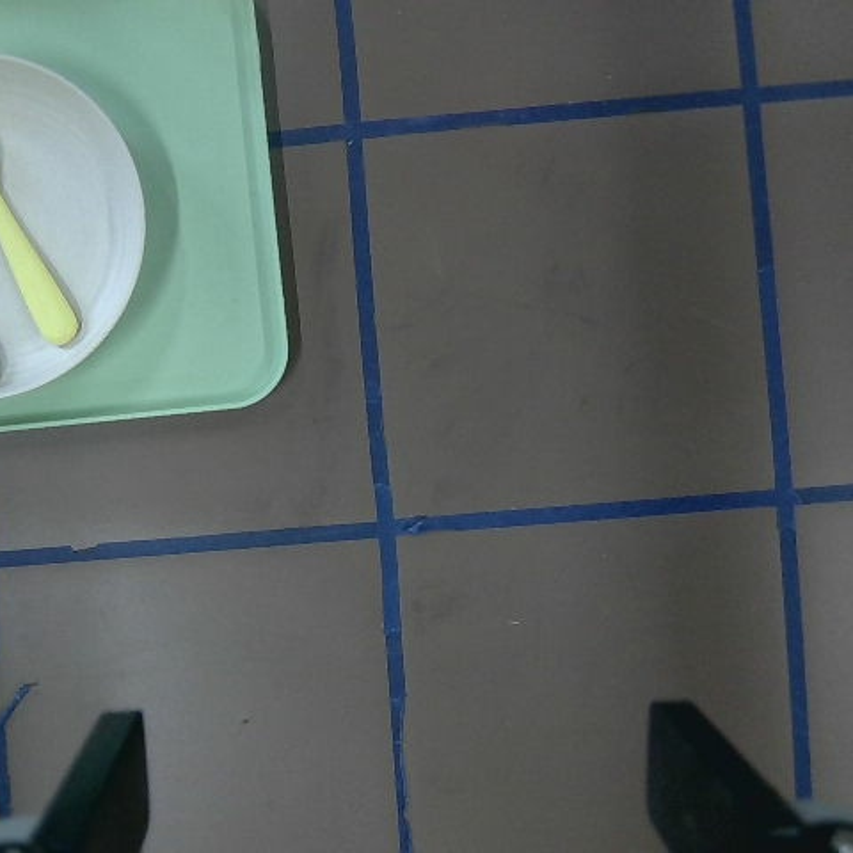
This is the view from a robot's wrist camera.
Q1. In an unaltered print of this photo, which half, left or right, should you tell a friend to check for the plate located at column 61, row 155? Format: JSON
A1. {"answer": "left"}

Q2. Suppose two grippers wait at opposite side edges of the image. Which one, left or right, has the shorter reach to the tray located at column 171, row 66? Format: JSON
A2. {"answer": "left"}

